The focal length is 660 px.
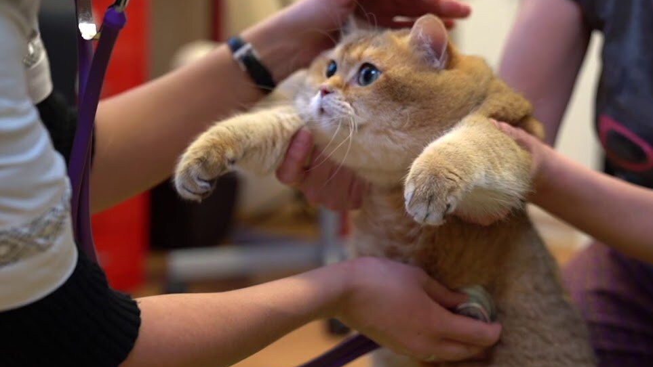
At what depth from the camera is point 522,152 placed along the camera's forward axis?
820mm

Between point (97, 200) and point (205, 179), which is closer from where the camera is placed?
point (205, 179)

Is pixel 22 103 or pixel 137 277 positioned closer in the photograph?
pixel 22 103

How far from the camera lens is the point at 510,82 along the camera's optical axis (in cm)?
118

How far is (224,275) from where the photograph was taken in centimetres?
234

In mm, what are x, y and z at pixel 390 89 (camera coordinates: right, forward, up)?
(87, 898, 128)

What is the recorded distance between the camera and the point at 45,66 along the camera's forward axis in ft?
2.77

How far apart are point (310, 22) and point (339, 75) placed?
0.15 m

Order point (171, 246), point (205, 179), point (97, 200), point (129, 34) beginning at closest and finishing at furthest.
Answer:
point (205, 179) → point (97, 200) → point (129, 34) → point (171, 246)

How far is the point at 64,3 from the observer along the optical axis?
4.93 feet

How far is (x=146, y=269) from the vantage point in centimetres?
266

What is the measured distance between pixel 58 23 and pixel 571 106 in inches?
99.7

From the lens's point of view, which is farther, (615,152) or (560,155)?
(615,152)

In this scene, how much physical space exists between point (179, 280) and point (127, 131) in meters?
1.29

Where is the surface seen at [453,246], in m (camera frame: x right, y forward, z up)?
(0.17, 0.89, -0.09)

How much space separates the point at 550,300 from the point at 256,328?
45 centimetres

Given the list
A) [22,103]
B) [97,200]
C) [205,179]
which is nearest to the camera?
[22,103]

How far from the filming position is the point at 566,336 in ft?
3.07

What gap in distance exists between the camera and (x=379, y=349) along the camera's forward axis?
95 cm

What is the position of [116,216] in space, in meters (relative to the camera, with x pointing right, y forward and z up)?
(-0.75, 2.39, -0.12)

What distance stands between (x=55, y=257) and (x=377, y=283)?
0.39 meters

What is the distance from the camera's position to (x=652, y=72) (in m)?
1.07

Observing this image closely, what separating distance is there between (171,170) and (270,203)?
8.41 feet
